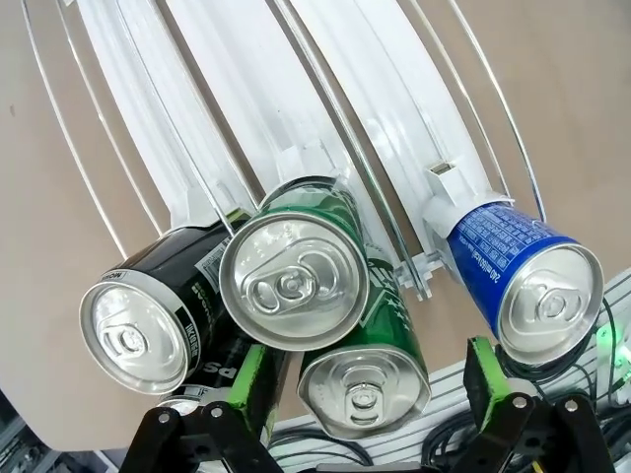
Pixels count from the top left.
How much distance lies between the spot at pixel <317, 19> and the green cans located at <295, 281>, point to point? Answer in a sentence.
The Euclidean distance from the spot at pixel <317, 19> to the green cans located at <295, 281> measures 19 cm.
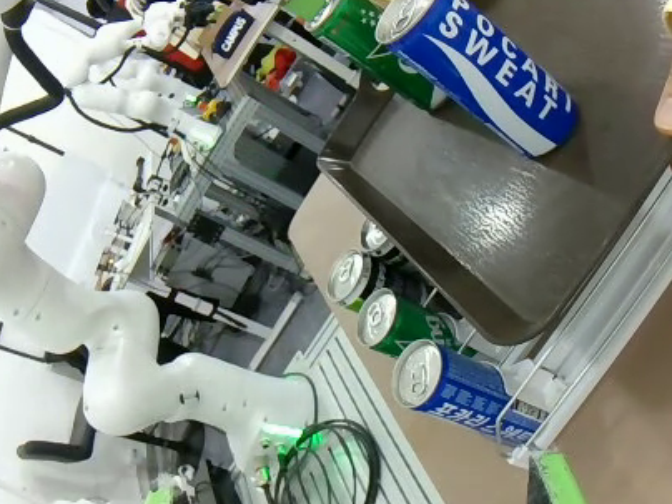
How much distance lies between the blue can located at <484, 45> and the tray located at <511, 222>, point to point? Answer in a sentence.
The Euclidean distance from the blue can located at <484, 45> to the tray located at <511, 222> measures 12 cm.
